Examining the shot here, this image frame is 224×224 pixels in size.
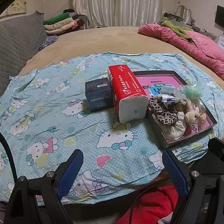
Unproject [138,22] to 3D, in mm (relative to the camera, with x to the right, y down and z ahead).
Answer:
(607, -2354, 2245)

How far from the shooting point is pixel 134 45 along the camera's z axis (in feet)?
2.473

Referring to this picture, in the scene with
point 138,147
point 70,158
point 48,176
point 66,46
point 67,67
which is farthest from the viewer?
point 66,46

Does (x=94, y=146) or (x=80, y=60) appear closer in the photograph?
(x=94, y=146)

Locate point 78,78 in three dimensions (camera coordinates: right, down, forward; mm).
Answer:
(-151, -147, 475)

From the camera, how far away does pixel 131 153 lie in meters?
0.251

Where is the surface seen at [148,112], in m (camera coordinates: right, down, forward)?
(0.099, 0.002, 0.296)

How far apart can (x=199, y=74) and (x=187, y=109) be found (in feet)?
1.412

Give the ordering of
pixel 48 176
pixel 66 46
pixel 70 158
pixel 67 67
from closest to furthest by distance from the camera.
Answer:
1. pixel 48 176
2. pixel 70 158
3. pixel 67 67
4. pixel 66 46

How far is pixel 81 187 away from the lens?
0.212m

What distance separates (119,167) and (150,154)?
0.259 ft

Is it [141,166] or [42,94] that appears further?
[42,94]

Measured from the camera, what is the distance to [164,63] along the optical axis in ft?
1.821

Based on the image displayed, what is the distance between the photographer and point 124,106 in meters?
0.268

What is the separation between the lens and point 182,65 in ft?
1.802

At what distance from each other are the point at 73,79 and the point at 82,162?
1.435ft

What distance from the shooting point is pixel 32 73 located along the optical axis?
1.733ft

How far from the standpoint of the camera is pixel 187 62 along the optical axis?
548 millimetres

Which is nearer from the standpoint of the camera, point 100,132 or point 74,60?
point 100,132

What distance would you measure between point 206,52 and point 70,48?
1113mm

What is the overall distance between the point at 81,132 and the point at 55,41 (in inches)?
54.19

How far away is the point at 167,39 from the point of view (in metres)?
0.839

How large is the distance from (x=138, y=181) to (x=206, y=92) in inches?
19.02
